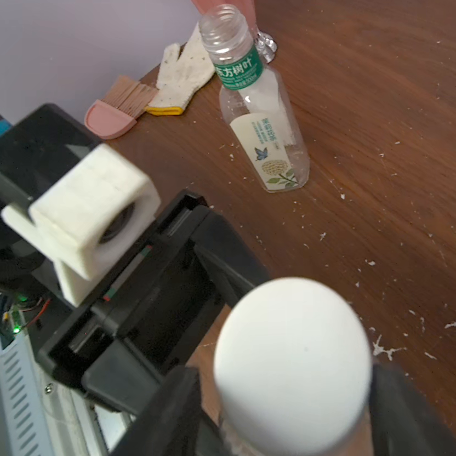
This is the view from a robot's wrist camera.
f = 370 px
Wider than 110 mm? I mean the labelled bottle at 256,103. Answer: no
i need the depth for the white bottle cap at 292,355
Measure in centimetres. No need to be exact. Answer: The camera is 8 cm from the white bottle cap at 292,355.
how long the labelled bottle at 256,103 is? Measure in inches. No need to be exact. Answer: 8 in.
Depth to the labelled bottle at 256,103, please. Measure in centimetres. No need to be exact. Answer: The camera is 34 cm from the labelled bottle at 256,103.
